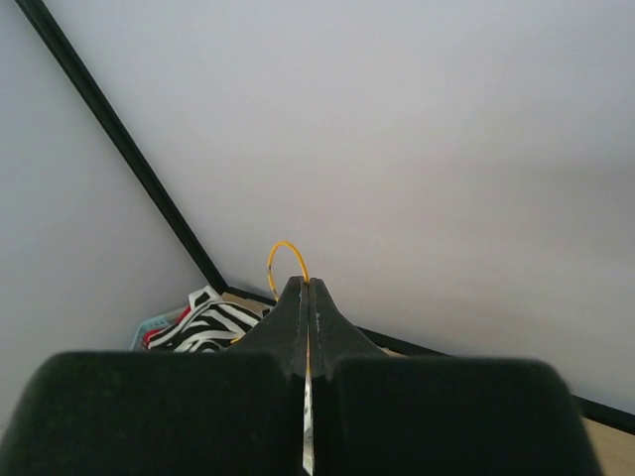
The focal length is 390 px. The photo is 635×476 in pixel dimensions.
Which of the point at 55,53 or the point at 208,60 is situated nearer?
the point at 208,60

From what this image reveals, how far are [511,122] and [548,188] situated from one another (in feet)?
0.270

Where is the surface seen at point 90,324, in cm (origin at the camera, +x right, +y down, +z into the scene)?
(-49.9, 18.3, 84.0)

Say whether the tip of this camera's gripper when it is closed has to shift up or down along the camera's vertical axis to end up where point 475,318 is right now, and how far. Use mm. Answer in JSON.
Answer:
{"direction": "down", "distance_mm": 104}

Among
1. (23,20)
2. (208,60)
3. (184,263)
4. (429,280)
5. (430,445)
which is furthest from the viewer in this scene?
(184,263)

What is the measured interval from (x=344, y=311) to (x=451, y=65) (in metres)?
0.561

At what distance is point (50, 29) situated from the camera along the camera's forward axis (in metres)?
0.692

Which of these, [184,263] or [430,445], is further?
[184,263]

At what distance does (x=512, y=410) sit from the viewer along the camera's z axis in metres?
0.031

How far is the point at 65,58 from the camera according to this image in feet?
2.356

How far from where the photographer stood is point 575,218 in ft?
1.318

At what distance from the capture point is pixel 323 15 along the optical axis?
402 millimetres

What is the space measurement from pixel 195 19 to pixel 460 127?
1.195ft

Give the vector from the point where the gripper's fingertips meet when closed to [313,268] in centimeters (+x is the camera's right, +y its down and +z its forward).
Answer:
(-0.8, 3.7, 62.3)

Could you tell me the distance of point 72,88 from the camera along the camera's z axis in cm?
75.4

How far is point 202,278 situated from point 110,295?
0.248m

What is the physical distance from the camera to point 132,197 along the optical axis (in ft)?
2.876

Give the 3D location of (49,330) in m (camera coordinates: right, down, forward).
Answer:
(-0.546, 0.182, 0.777)

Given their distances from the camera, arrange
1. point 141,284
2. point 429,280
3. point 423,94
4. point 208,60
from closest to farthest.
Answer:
point 423,94 < point 208,60 < point 429,280 < point 141,284

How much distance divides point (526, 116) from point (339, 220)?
1.041 ft

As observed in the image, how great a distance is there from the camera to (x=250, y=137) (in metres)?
0.602

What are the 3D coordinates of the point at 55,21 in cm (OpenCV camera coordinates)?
(-47.4, -39.2, 69.0)

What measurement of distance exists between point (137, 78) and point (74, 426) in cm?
75.6

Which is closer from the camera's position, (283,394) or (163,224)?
(283,394)

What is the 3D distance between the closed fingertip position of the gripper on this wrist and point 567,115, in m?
0.322

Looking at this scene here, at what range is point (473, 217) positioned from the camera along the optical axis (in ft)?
1.553

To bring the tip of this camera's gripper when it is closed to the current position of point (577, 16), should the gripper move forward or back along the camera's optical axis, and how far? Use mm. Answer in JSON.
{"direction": "forward", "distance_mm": 144}
